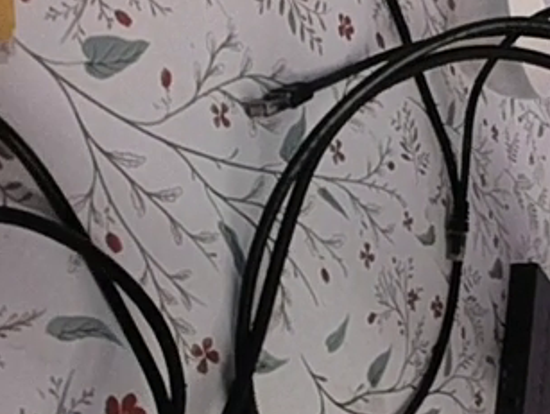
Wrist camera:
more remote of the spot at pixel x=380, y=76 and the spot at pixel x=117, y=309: the spot at pixel x=380, y=76
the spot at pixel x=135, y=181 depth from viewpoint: 23 centimeters
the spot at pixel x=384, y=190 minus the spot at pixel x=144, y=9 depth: 13 centimeters
